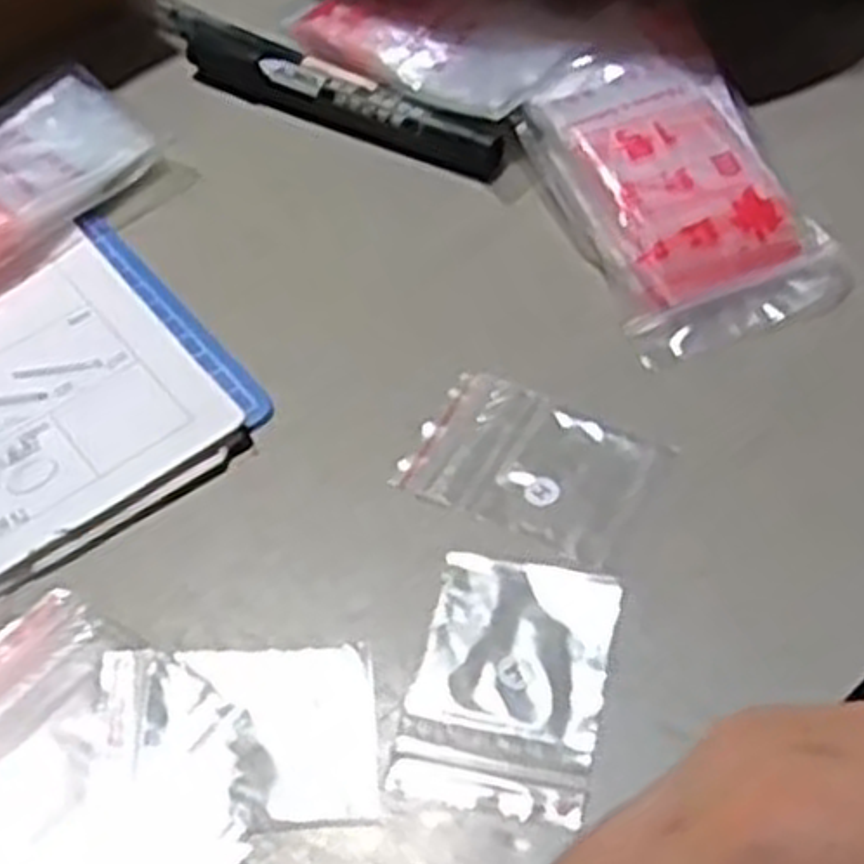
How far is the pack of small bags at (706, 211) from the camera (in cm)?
42.8
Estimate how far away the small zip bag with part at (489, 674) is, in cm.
33.1
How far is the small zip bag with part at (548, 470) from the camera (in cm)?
37.8
